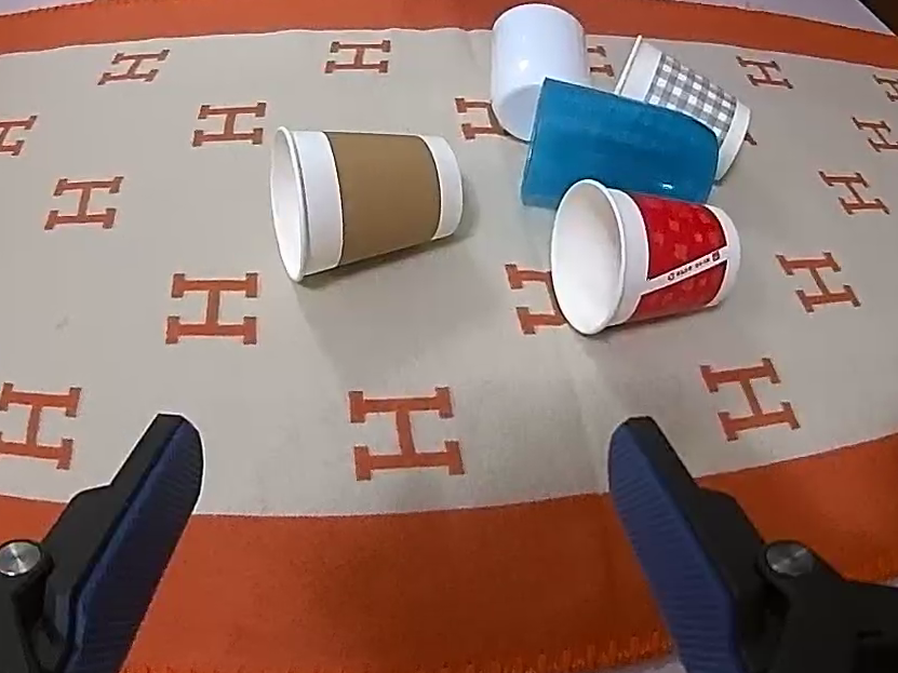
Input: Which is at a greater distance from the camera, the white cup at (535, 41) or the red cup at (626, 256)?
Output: The white cup lies farther out.
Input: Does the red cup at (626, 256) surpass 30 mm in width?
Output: yes
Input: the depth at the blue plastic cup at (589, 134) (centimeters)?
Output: The blue plastic cup at (589, 134) sits about 34.4 cm away.
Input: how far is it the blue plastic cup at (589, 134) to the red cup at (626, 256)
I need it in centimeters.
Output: My estimate is 8.8 cm.
